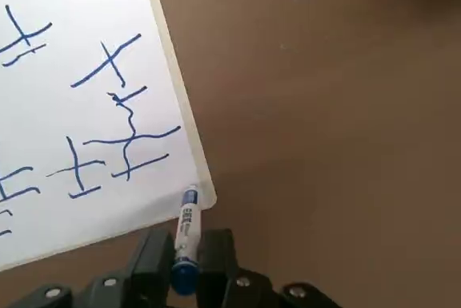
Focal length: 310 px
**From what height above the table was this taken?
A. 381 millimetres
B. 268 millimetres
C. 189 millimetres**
B

